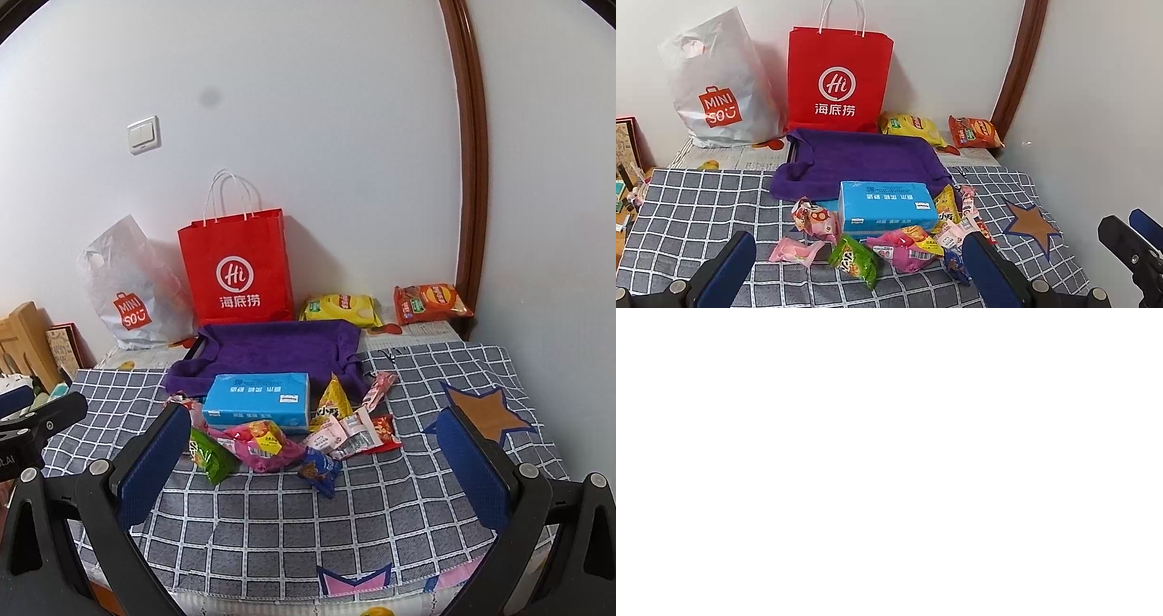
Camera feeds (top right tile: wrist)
Q1. Taking depth into account, what's the distance between the purple cloth-covered tray near 860,161 and the blue tissue box near 886,211, in cm? A rough figure will do. Format: JSON
A1. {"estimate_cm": 21}

Q2. Which is the far one, the purple cloth-covered tray near 860,161 or the white plastic bag near 718,83? Format: JSON
A2. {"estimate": "purple cloth-covered tray"}

Q3. For this image, determine the depth of the pink packet near 796,251. Measure in cm. A rough figure will do. Format: JSON
A3. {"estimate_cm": 32}

Q4. What's the spatial distance between the green packet near 855,259 and the red paper bag near 840,88, in cm? A rough figure will do. Format: JSON
A4. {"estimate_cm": 38}

